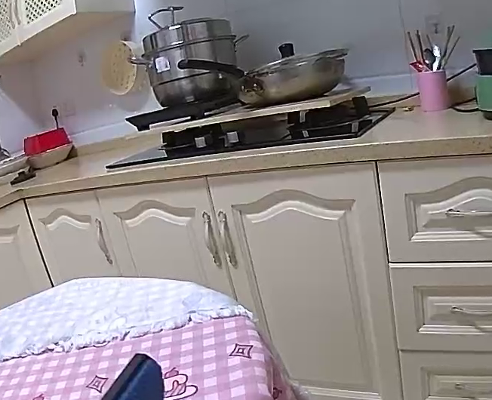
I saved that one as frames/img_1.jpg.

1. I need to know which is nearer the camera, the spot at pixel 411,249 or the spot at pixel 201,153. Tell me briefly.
Closer: the spot at pixel 411,249
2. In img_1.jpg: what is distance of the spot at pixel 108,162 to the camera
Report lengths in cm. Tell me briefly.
Its depth is about 152.0 cm.
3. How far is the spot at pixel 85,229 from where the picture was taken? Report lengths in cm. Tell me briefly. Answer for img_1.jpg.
Maybe 138.2 cm.
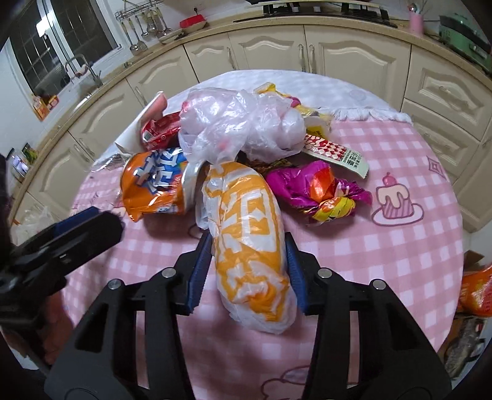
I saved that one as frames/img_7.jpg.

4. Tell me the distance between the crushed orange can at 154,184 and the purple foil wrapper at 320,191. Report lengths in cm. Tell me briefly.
Just about 14.3 cm.
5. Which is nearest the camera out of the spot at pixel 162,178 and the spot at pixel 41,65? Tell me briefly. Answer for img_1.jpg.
The spot at pixel 162,178 is closer to the camera.
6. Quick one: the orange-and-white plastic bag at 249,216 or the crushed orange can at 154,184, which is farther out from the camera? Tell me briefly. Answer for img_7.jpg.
It's the crushed orange can.
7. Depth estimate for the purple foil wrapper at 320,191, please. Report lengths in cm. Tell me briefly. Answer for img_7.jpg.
Close to 11.1 cm.
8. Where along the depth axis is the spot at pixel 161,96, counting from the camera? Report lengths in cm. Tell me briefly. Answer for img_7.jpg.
20.3 cm from the camera.
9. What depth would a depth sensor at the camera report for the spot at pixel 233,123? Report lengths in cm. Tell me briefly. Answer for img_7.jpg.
The spot at pixel 233,123 sits about 13.0 cm away.
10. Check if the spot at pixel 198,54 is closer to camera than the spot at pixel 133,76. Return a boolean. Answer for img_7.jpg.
false
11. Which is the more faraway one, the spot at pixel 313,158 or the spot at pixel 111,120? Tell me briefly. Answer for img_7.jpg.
The spot at pixel 111,120.
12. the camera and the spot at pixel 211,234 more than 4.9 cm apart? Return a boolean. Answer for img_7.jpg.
true
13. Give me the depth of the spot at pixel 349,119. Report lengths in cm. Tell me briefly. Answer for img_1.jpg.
About 119.3 cm.
